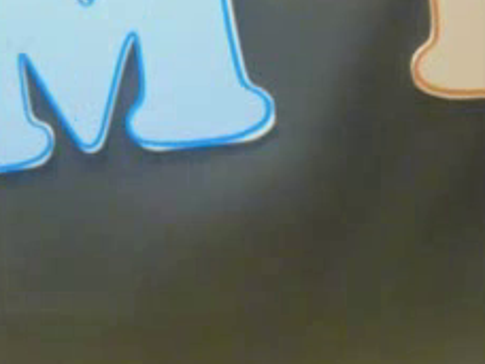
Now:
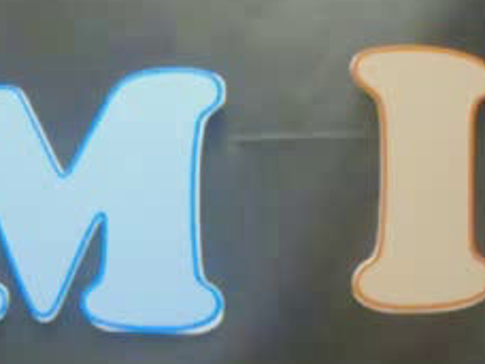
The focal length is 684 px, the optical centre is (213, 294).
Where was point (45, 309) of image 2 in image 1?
[91, 139]
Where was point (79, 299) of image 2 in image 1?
[124, 122]
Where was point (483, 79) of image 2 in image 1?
out of view
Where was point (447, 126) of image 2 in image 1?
out of view
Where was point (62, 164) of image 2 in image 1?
out of view
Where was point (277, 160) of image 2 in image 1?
out of view
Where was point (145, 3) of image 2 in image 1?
out of view
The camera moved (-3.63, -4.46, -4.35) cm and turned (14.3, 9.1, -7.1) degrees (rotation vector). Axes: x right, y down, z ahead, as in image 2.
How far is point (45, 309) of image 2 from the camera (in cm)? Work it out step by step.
Same point in image 1: (91, 139)
Lens distortion: too large to triangulate
Depth by eye ~ 71.8 cm
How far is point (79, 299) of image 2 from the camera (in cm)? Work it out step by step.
Same point in image 1: (124, 122)
Lens distortion: too large to triangulate
Depth by eye ~ 71.9 cm
